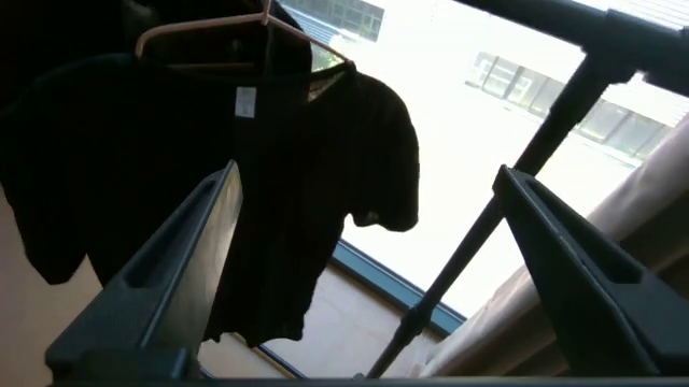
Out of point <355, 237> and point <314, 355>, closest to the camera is point <314, 355>.
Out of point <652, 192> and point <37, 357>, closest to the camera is point <652, 192>.
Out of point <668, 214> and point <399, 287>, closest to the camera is point <668, 214>.
